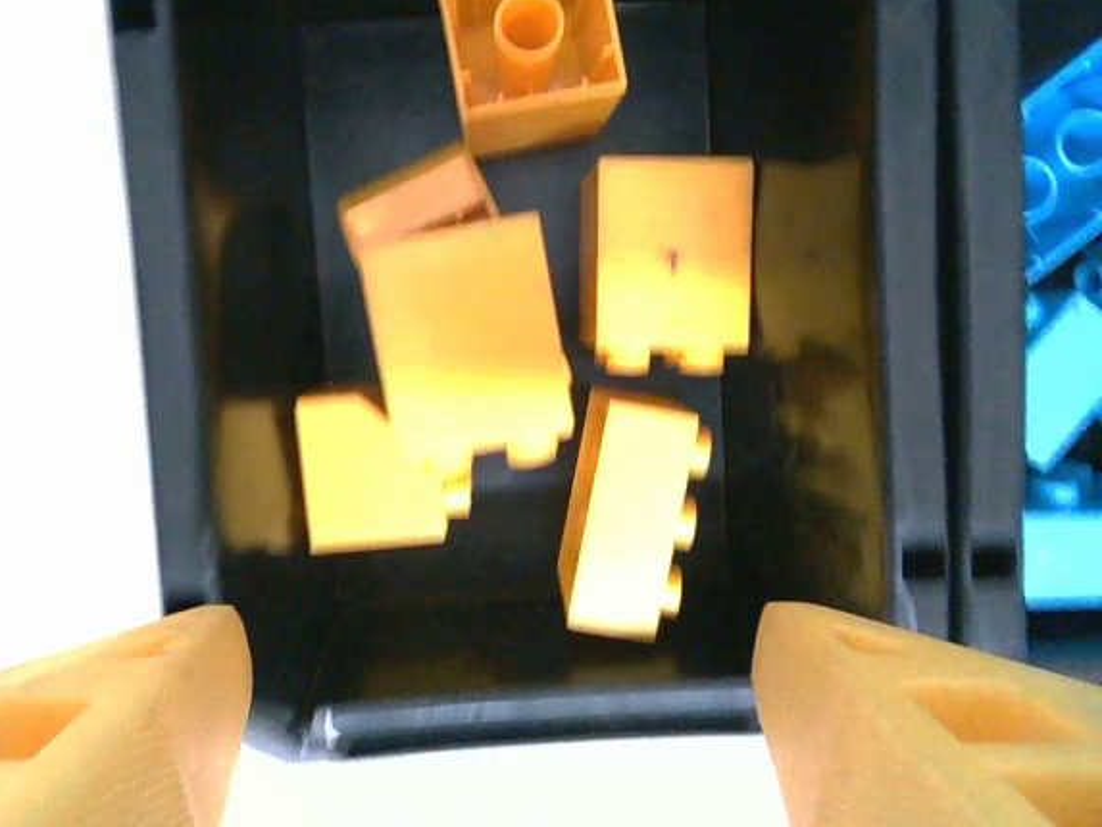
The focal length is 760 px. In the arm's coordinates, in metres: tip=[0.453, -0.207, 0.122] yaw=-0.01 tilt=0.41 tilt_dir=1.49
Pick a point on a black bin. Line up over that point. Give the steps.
Black bin: at (279, 47)
Where the gripper would land: (488, 489)
Offset right in the picture ≈ -0.044 m
Offset up in the picture ≈ 0.102 m
Picture right, in the arm's axes = (cos(yaw), sin(yaw)) = (cos(-0.01), sin(-0.01)) = (1.000, -0.010)
Picture up, in the arm's axes = (-sin(yaw), cos(yaw)) = (0.010, 1.000)
Move = offset right × picture right + offset up × picture up = -0.044 × (1.000, -0.010) + 0.102 × (0.010, 1.000) = (-0.043, 0.102) m
Target = tip + move = (0.453, -0.207) + (-0.043, 0.102) = (0.410, -0.105) m
Length of the move = √((-0.043)² + 0.102²) = 0.111 m
Lined up before the move (within 0.02 m)? 0.111 ≥ 0.02, so no
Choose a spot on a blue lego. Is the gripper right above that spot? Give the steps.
Blue lego: at (1060, 114)
Where the gripper would land: (488, 489)
Offset right in the picture ≈ 0.126 m
Offset up in the picture ≈ 0.084 m
Picture right, in the arm's axes = (cos(yaw), sin(yaw)) = (cos(-0.01), sin(-0.01)) = (1.000, -0.010)
Picture up, in the arm's axes = (-sin(yaw), cos(yaw)) = (0.010, 1.000)
Move = offset right × picture right + offset up × picture up = 0.126 × (1.000, -0.010) + 0.084 × (0.010, 1.000) = (0.127, 0.083) m
Target = tip + move = (0.453, -0.207) + (0.127, 0.083) = (0.580, -0.124) m
Length of the move = √(0.127² + 0.083²) = 0.152 m
Lined up (within 0.02 m)? 0.152 ≥ 0.02, so no
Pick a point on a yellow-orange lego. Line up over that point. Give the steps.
Yellow-orange lego: at (664, 220)
Where the gripper would land: (488, 489)
Offset right in the picture ≈ 0.037 m
Offset up in the picture ≈ 0.061 m
Picture right, in the arm's axes = (cos(yaw), sin(yaw)) = (cos(-0.01), sin(-0.01)) = (1.000, -0.010)
Picture up, in the arm's axes = (-sin(yaw), cos(yaw)) = (0.010, 1.000)
Move = offset right × picture right + offset up × picture up = 0.037 × (1.000, -0.010) + 0.061 × (0.010, 1.000) = (0.038, 0.061) m
Target = tip + move = (0.453, -0.207) + (0.038, 0.061) = (0.491, -0.146) m
Length of the move = √(0.038² + 0.061²) = 0.072 m
Lined up before the move (within 0.02 m)? 0.072 ≥ 0.02, so no
